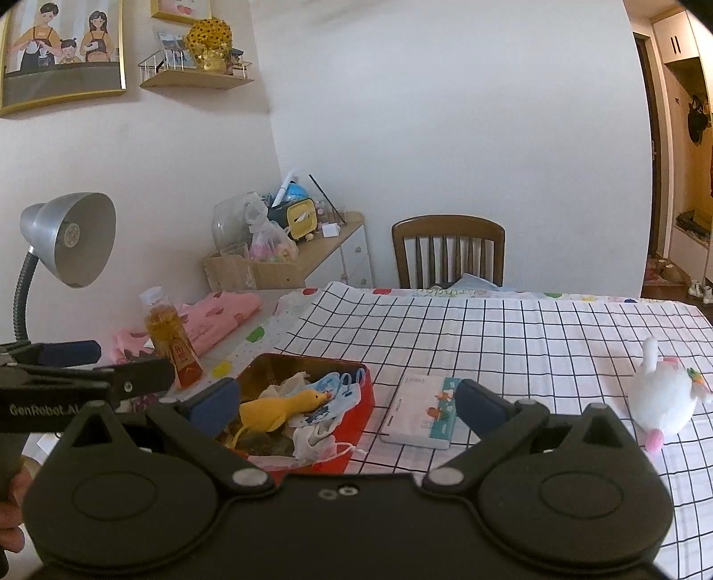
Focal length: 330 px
Q1. The yellow plush duck at [276, 408] or the point at [465, 342], which one's closer?
A1. The yellow plush duck at [276, 408]

Q2. Any idea how far the orange drink bottle at [171, 344] is from the tissue pack at [420, 413]?
A2. 41.8 cm

Q3. camera-to-wooden chair at [447, 250] minus camera-to-red tin box at [354, 413]?
A3. 88.3 cm

Q4. How big is the depth gap between the table at [512, 330] and the point at [417, 382]?
A4. 9.1 cm

Q5. Give me the depth of the tissue pack at [420, 413].
A5. 38.5 cm

Q6. Tell me how much more distant the point at [612, 343] is than the point at [468, 400].
A6. 31.8 cm

Q7. distance camera the point at [475, 72]
A7. 94.5 cm

